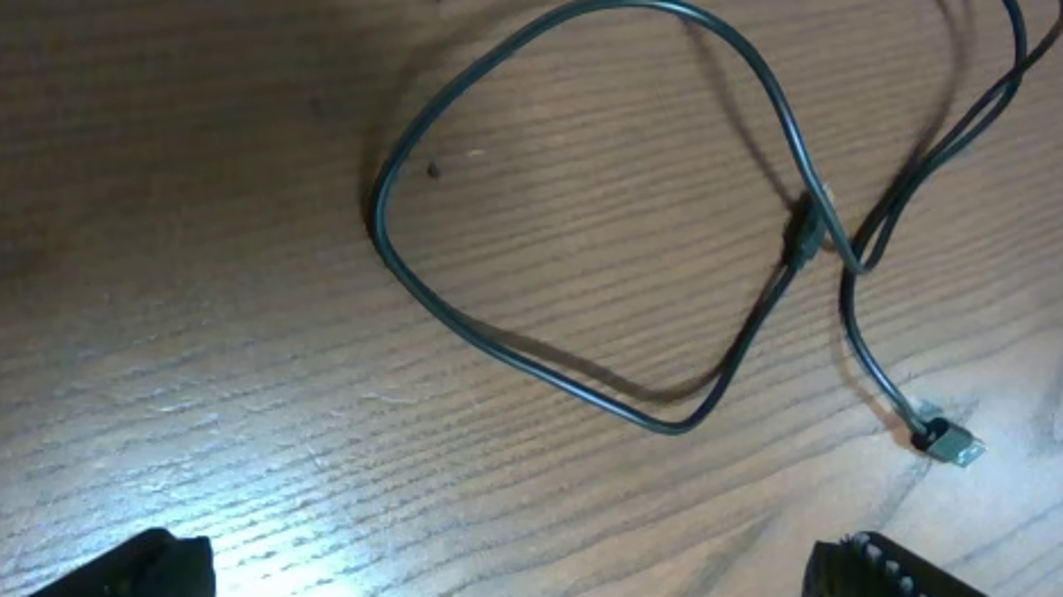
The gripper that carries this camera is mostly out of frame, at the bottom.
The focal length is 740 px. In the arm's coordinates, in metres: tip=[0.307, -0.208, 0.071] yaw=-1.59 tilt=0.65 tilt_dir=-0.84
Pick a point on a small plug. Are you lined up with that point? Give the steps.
Small plug: pixel (948, 443)
Spot straight below the gripper: (334, 455)
Error right in the picture ≈ 0.221 m
Error up in the picture ≈ -0.017 m
Picture right, in the arm's axes = (cos(yaw), sin(yaw)) = (cos(-1.59), sin(-1.59)) = (-0.019, -1.000)
Picture up, in the arm's axes = (-sin(yaw), cos(yaw)) = (1.000, -0.019)
Move = error right × picture right + error up × picture up = 0.221 × (-0.019, -1.000) + (-0.017) × (1.000, -0.019) = (-0.021, -0.221) m
Goal = tip + move = (0.307, -0.208) + (-0.021, -0.221) = (0.286, -0.429) m
Length of the move = √((-0.021)² + (-0.221)²) = 0.222 m
Lined up (within 0.02 m)? 0.222 ≥ 0.02, so no
